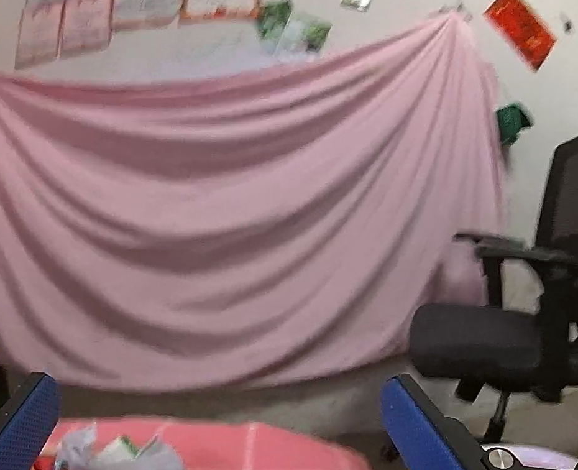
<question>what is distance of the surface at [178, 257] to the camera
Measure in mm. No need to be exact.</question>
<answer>1038</answer>
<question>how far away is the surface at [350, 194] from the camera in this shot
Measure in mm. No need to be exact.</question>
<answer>1104</answer>
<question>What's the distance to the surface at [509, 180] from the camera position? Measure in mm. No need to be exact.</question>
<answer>1172</answer>
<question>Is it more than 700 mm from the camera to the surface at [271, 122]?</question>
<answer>Yes.</answer>
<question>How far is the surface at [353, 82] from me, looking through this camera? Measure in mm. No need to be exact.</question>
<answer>1107</answer>
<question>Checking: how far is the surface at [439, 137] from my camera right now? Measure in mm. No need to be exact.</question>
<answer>1124</answer>
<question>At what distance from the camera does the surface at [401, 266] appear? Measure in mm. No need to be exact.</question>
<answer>1117</answer>
